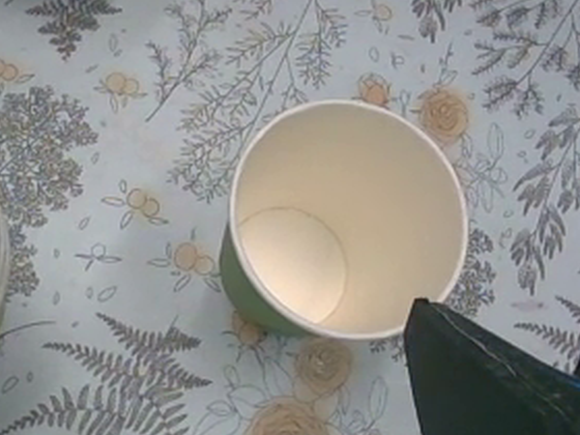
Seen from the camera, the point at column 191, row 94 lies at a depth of 40.9 cm.
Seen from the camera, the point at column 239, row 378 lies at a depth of 37.8 cm.
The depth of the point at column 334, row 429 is 38.3 cm.
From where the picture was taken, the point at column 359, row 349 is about 39.5 cm away.
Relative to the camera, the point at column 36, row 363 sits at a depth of 35.8 cm.
